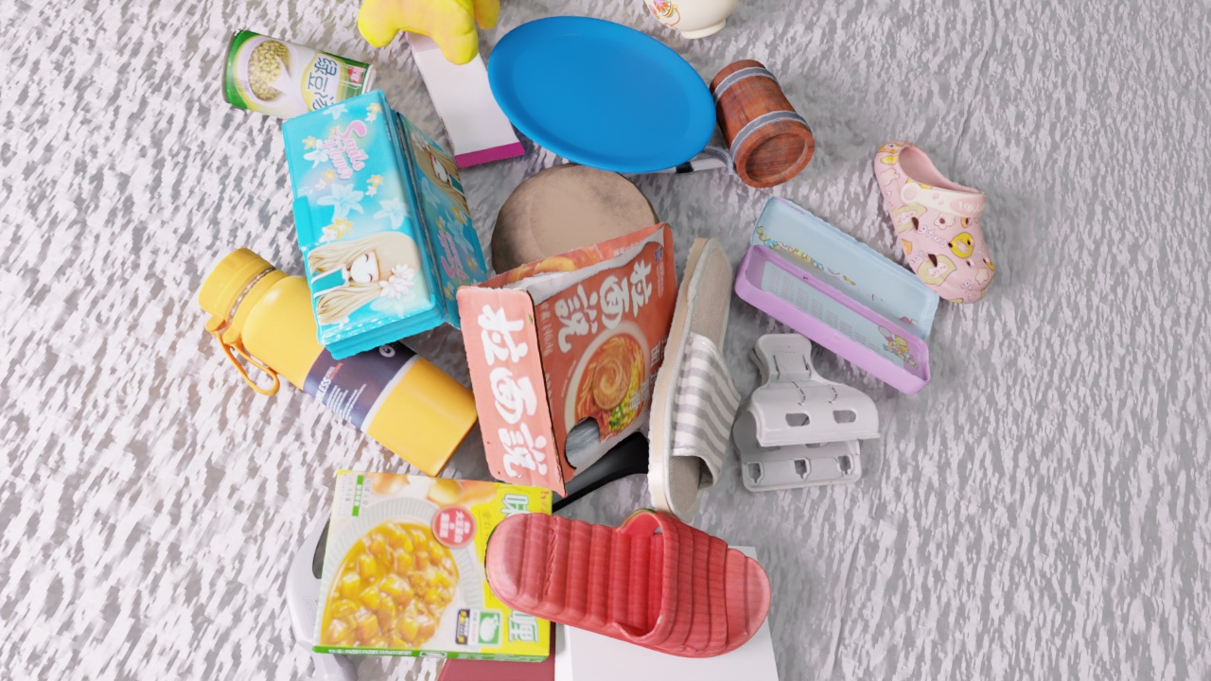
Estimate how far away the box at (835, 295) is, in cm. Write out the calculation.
Edge pixels: (741, 262), (930, 372)
Actual span ≈ 21.9 cm
Span in pixels = √((930 - 741)² + (372 - 262)²) = 219 px
Focal length ≈ 870 px
Distance from the camera = focal length · actual span / span in pixels = 870 · 21.9 / 219 = 87.0 cm
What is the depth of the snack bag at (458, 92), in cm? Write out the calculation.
Edge pixels: (428, 37), (480, 164)
Actual span ≈ 13.4 cm
Span in pixels = √((480 - 428)² + (164 - 37)²) = 137 px
Distance from the camera = focal length · actual span / span in pixels = 870 · 13.4 / 137 = 85.1 cm
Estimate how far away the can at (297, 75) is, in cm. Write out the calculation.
Edge pixels: (228, 49), (370, 88)
Actual span ≈ 13.1 cm
Span in pixels = √((370 - 228)² + (88 - 49)²) = 147 px
Distance from the camera = focal length · actual span / span in pixels = 870 · 13.1 / 147 = 77.5 cm
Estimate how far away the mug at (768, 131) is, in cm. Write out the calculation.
Edge pixels: (729, 64), (787, 180)
Actual span ≈ 13.1 cm
Span in pixels = √((787 - 729)² + (180 - 64)²) = 130 px
Distance from the camera = focal length · actual span / span in pixels = 870 · 13.1 / 130 = 87.7 cm
